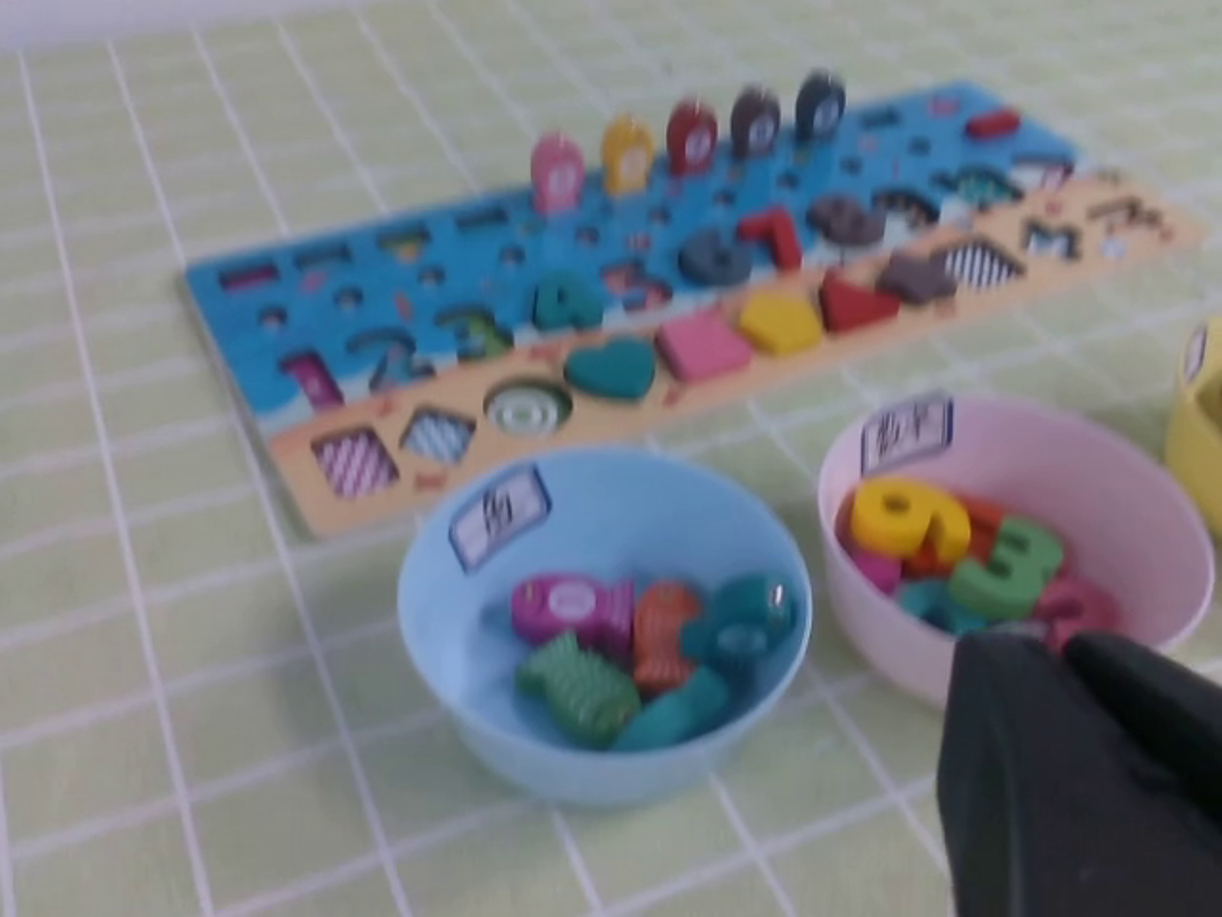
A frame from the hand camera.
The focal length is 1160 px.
Operator: In this image, is the green fish at (592, 698) narrower than 4 centimeters? (Y/N)
Robot: Y
